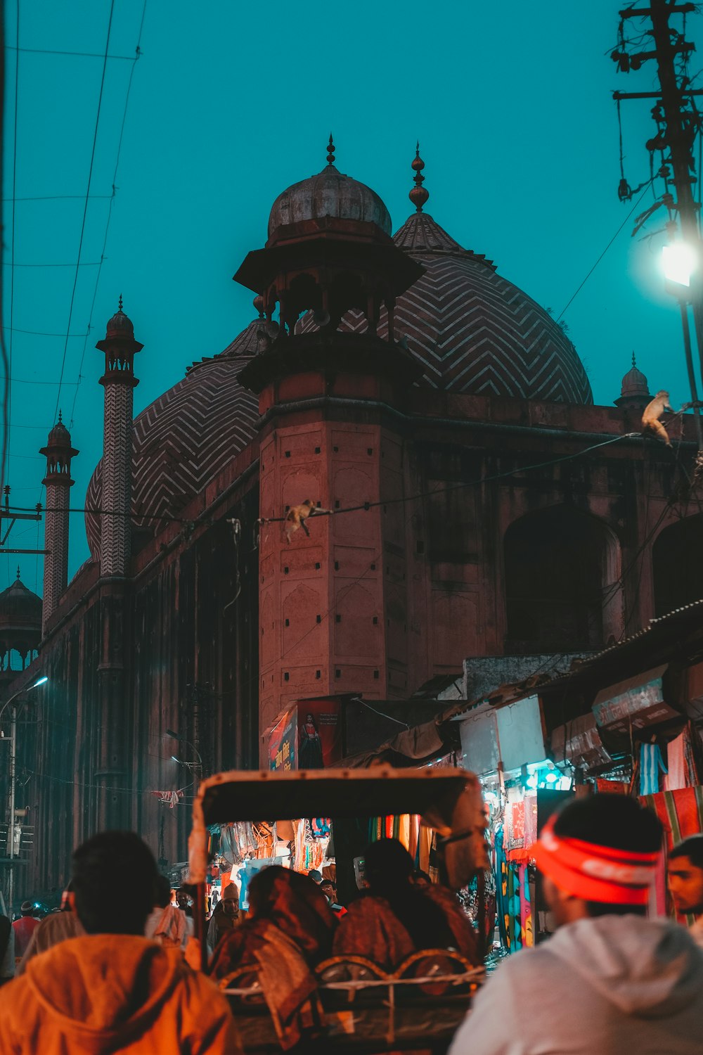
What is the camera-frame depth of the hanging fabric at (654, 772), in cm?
945.3
